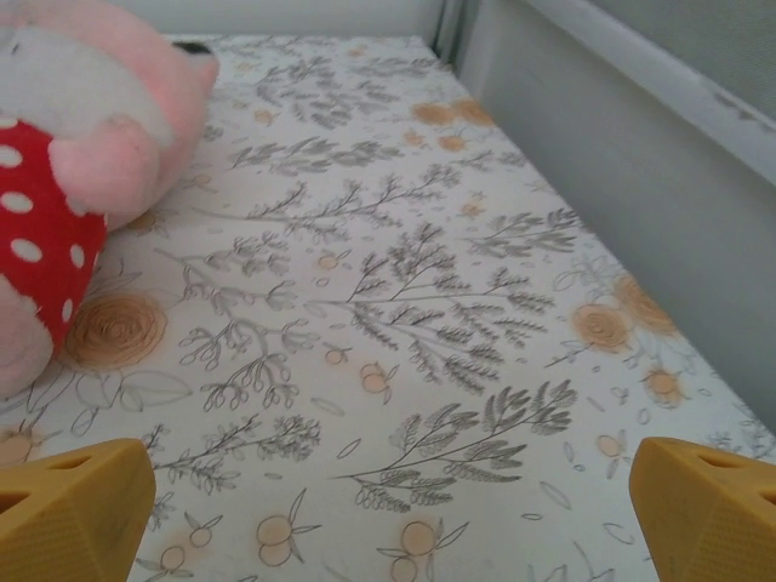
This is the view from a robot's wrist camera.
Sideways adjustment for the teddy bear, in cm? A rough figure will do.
Left by 11cm.
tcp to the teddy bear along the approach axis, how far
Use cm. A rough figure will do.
Approx. 12cm.
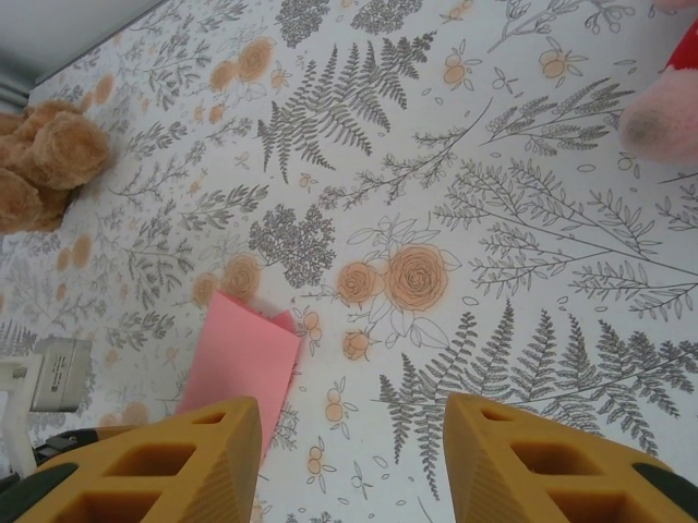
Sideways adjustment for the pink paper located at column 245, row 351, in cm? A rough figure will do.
Left by 7cm.
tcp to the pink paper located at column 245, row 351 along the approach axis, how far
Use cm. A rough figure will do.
Approx. 18cm.
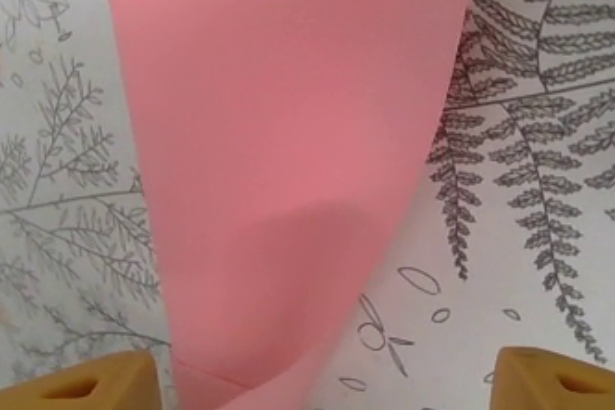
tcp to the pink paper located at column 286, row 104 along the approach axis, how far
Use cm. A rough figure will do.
Approx. 7cm.
